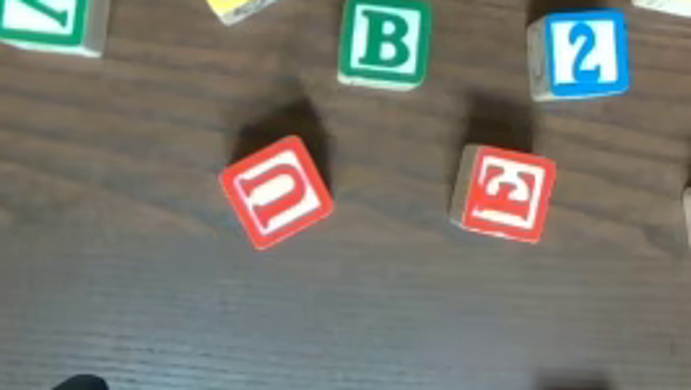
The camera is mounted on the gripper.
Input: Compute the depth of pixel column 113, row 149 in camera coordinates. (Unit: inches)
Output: I'd estimate 12.6 inches.
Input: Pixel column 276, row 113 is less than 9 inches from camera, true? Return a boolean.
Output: false
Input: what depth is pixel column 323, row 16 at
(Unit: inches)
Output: Its depth is about 12.6 inches.
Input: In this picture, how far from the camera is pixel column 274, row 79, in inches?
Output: Pixel column 274, row 79 sits about 12.7 inches away.
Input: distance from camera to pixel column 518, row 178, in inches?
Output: It's roughly 11.7 inches from the lens.
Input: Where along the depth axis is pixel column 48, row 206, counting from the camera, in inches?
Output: I'd estimate 12.7 inches.
